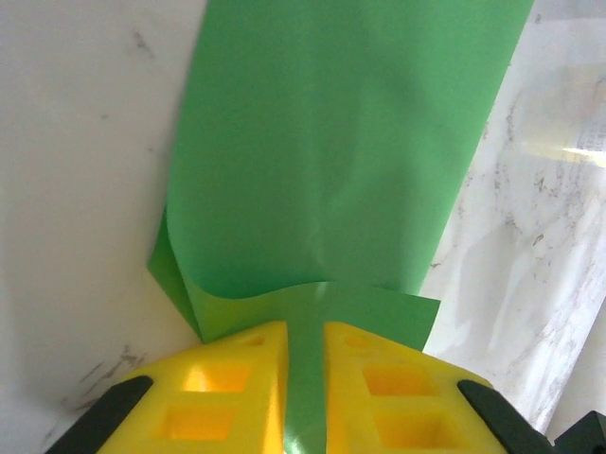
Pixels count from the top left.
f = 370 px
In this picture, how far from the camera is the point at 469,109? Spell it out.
five inches
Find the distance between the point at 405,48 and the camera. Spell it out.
four inches
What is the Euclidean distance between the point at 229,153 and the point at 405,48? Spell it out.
two inches
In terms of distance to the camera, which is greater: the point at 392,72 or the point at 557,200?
the point at 557,200
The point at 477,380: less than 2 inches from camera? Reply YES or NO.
NO
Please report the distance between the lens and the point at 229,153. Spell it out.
three inches
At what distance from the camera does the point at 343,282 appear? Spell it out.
four inches
